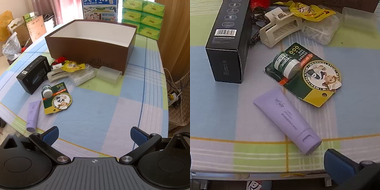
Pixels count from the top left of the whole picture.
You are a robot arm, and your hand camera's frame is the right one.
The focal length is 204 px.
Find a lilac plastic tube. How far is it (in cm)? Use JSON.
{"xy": [287, 120], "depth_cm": 26.4}
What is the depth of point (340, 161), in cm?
10.6
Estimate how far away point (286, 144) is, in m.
0.271
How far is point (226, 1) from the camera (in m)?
0.299
